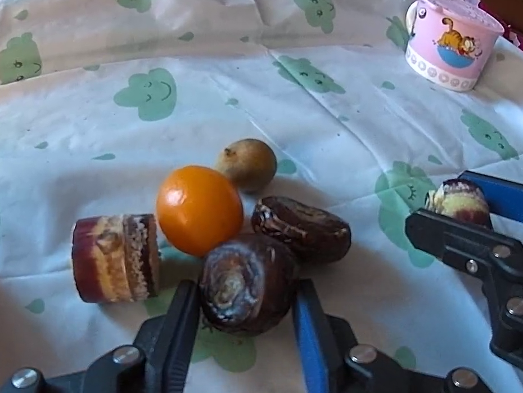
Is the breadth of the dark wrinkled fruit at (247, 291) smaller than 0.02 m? no
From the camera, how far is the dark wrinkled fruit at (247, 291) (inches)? Somewhere near 4.2 in.
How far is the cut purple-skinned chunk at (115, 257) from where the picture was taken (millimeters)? Approximately 108 mm.
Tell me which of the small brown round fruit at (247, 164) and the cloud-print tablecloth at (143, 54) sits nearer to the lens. The small brown round fruit is nearer.
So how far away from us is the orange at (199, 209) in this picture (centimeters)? Close to 12.9 cm.
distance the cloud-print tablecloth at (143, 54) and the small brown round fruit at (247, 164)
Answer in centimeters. Looks like 16.8 cm.
